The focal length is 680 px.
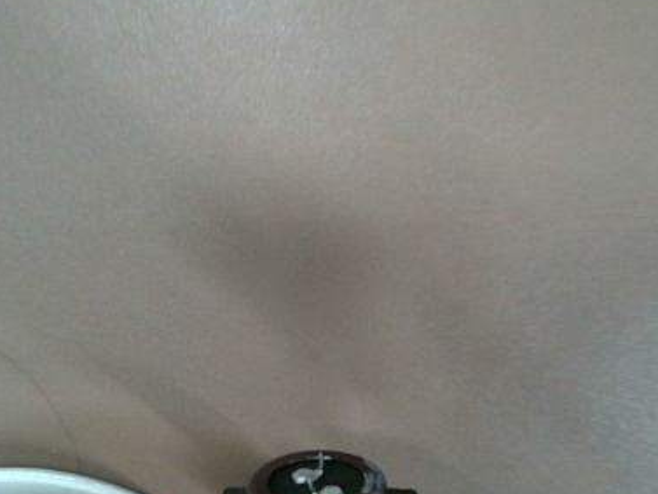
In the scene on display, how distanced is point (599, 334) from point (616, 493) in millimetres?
49

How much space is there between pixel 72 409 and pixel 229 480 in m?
0.05

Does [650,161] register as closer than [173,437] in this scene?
Yes

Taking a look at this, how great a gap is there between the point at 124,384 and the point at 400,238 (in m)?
0.09

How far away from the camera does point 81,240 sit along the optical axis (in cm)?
18.7

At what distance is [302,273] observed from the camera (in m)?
0.18

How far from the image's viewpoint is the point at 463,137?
0.574 feet

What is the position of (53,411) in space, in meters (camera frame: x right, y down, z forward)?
(-0.080, 0.048, 0.196)

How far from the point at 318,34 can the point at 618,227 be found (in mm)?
92

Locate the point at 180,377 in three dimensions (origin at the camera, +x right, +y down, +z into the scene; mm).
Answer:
(-42, 37, 192)

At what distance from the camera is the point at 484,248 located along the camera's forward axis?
0.18 meters

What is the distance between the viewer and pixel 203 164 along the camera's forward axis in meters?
0.18

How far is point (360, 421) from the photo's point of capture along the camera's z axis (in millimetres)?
190

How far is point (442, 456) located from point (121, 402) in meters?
0.09

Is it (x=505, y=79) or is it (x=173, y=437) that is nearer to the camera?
(x=505, y=79)

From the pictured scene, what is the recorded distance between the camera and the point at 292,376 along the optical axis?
18.9cm

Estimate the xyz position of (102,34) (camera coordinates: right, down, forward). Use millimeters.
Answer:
(-57, -54, 177)

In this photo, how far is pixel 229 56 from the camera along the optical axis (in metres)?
0.18

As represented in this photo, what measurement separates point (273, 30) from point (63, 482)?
0.14m

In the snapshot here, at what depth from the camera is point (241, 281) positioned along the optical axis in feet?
0.61
